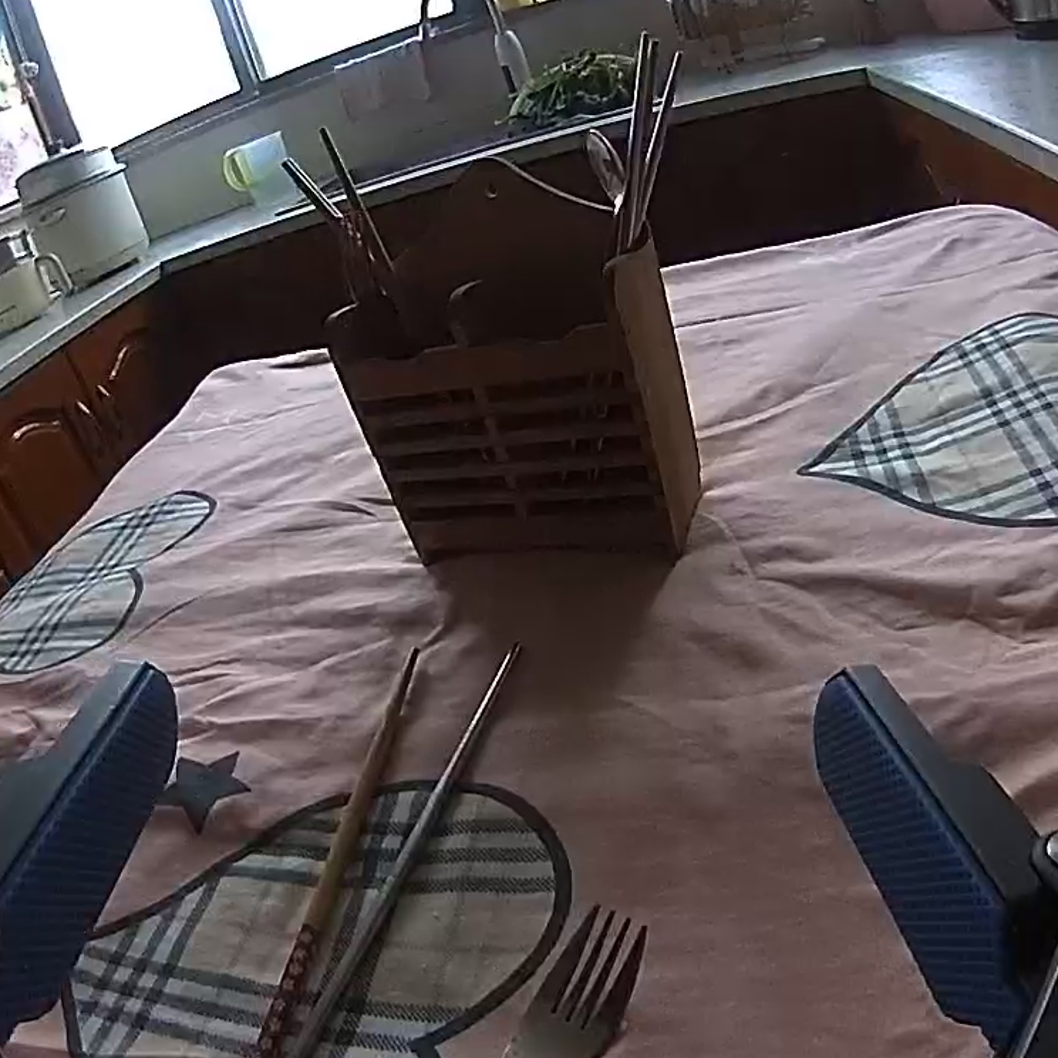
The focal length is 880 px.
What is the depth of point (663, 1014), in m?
0.198
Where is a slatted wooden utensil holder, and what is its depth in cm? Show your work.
Location: (560, 437)
Endpoints: (468, 170), (544, 547)
Apparent span = √((544 − 468)² + (547 − 170)²) = 385 px
Physical span ≈ 18.6 cm
Depth = focal length × physical span ÷ apparent span = 880 × 18.6 ÷ 385 = 42.5 cm
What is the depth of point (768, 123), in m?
1.365
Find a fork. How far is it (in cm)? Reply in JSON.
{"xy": [569, 1028], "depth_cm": 20.4}
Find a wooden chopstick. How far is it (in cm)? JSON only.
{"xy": [324, 899], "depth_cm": 26.7}
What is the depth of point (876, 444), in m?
0.418
